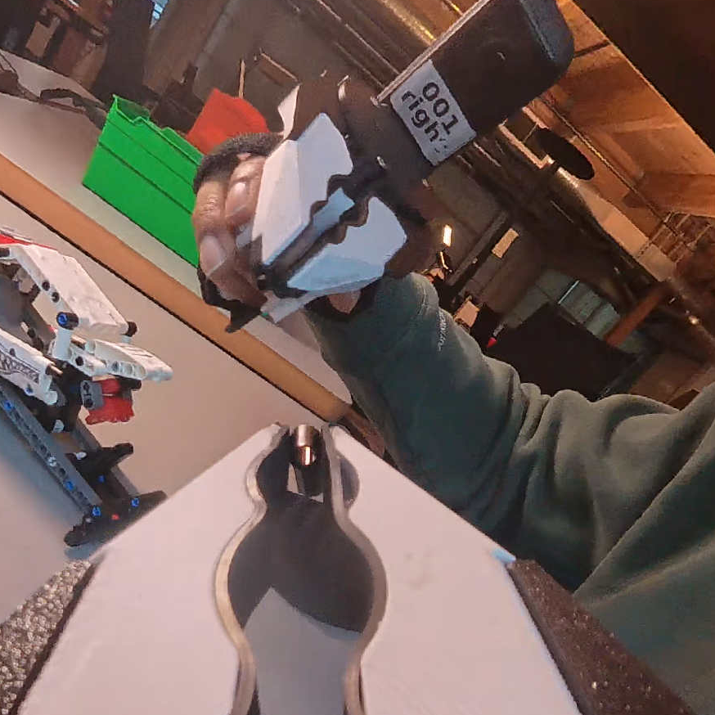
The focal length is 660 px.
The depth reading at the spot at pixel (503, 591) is 8.7 centimeters.
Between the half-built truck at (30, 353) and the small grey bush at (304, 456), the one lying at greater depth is the half-built truck.
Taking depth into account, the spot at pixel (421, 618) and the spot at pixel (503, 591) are 1.3 centimeters apart.
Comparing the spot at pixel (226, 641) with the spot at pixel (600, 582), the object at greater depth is the spot at pixel (600, 582).
